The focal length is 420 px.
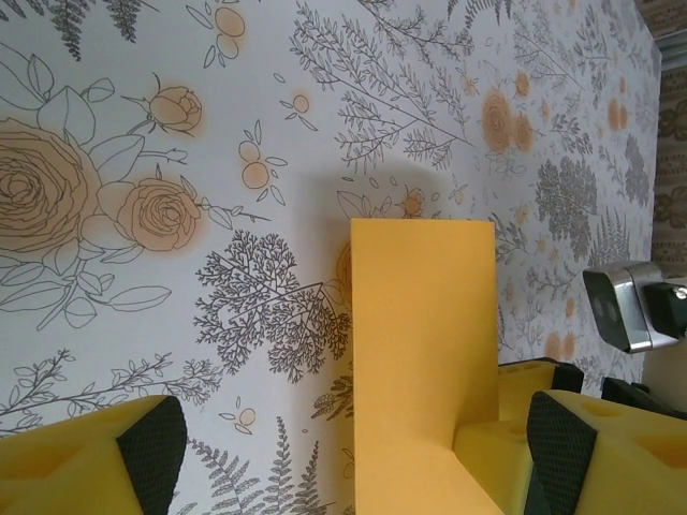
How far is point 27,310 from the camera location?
0.412 ft

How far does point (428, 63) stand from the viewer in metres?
0.254

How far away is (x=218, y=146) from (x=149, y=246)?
0.156 feet

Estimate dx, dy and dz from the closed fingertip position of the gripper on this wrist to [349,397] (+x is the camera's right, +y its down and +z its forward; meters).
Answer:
(-0.001, 0.038, 0.122)

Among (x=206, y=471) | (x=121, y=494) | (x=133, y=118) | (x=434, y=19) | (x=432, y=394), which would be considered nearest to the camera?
(x=121, y=494)

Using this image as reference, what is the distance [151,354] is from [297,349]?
65 millimetres

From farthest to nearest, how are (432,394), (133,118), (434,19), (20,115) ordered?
(434,19)
(432,394)
(133,118)
(20,115)

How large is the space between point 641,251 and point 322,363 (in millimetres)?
585

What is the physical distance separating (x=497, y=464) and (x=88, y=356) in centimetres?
16.3

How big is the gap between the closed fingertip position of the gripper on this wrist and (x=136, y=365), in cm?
9.3

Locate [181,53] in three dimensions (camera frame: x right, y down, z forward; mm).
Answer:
(-62, -77, 155)

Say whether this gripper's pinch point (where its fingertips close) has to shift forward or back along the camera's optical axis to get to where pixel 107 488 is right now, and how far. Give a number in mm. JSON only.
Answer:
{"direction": "back", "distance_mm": 27}

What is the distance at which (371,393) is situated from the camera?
183mm

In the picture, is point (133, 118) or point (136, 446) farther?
point (133, 118)

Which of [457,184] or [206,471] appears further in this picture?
[457,184]

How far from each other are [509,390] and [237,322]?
0.556ft

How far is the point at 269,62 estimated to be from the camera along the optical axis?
0.180 meters

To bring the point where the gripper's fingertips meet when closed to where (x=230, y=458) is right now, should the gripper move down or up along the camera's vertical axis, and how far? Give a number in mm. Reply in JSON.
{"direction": "down", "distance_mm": 49}

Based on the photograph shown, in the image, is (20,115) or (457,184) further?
(457,184)

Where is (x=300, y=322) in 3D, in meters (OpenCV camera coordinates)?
(-0.022, 0.030, 0.194)

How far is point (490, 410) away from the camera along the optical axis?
0.676ft

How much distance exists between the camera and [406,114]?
24.1 centimetres

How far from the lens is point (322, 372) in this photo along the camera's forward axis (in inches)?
8.03

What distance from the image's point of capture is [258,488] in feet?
0.594

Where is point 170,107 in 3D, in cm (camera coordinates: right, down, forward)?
(-6.5, -5.5, 15.2)

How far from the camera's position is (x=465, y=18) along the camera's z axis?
0.918 ft
